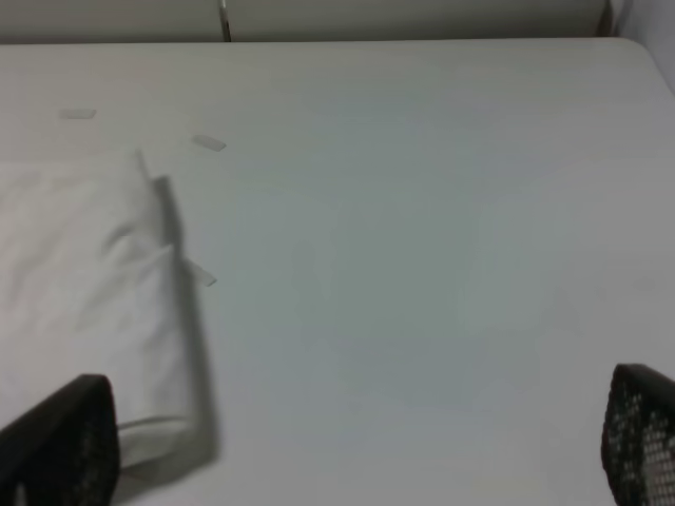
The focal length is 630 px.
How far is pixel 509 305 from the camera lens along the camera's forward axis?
0.434 metres

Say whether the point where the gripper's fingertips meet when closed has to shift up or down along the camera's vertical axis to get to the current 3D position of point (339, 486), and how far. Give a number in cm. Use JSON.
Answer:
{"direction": "down", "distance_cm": 9.5}

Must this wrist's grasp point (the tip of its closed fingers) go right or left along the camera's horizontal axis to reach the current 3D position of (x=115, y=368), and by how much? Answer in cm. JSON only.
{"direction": "left", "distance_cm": 13.8}

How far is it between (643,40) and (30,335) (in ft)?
2.078

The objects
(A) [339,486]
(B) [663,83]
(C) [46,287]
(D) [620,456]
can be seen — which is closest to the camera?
(D) [620,456]

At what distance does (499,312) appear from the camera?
0.430 metres

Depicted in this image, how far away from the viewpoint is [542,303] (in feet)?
1.427

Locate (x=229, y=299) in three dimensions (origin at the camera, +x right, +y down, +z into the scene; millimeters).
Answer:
(-74, 30, 442)

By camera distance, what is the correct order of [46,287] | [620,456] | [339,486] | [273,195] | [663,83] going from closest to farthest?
[620,456]
[339,486]
[46,287]
[273,195]
[663,83]

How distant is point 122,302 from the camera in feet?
1.392

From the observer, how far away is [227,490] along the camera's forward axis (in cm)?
35.1

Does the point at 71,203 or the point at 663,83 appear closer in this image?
the point at 71,203

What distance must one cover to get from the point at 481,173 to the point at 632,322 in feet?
0.560

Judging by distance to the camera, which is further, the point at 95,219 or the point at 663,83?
the point at 663,83

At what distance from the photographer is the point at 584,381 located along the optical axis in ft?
1.289

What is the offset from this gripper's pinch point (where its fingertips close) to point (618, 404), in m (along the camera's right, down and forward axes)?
(0.046, -0.004, -0.005)

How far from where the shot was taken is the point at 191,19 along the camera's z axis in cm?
66.6

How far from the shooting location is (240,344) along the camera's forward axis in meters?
0.416

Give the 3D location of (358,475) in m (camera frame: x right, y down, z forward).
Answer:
(0.013, 0.122, 0.355)

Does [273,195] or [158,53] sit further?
[158,53]

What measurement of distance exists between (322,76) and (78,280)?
316 mm

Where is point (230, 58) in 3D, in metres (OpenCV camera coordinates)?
(-0.106, -0.201, 0.648)

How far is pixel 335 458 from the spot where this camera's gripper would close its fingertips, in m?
0.256

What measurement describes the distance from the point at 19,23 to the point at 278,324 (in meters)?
0.470

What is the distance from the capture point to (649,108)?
22.99 inches

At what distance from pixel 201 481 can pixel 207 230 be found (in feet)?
0.651

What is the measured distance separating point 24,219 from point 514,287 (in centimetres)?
35.7
